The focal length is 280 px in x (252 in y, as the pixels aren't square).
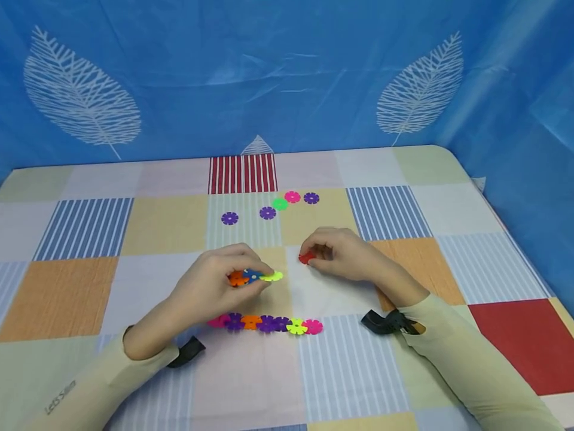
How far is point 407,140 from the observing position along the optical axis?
684mm

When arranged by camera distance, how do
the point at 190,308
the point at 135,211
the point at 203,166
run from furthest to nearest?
the point at 203,166 → the point at 135,211 → the point at 190,308

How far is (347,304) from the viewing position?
1.519ft

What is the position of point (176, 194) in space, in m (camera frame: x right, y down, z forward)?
(-0.227, -0.049, 0.567)

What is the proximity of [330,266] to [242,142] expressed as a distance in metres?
0.354

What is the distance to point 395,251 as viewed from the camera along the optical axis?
20.83 inches

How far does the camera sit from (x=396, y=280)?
16.12 inches

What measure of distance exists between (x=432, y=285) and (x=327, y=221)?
8.64 inches

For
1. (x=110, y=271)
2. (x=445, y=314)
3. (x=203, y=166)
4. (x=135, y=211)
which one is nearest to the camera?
(x=445, y=314)

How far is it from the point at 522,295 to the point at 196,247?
1.874ft

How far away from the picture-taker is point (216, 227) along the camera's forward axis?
0.529 m

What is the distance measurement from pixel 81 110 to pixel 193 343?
47.1 cm

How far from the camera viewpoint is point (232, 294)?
335 mm

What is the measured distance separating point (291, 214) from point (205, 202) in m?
0.176

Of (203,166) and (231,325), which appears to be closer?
(231,325)

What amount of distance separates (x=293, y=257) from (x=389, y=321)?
18.7cm

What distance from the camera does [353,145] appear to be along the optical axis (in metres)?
0.673

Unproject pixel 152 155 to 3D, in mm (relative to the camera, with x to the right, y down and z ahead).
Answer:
(-291, -145, 599)

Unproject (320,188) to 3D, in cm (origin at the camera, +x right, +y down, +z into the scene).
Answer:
(7.0, -6.3, 59.8)

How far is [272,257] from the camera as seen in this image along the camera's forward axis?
503 millimetres

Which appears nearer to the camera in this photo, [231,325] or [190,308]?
[190,308]

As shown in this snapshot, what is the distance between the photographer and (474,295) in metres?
0.485

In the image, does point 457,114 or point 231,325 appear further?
point 457,114
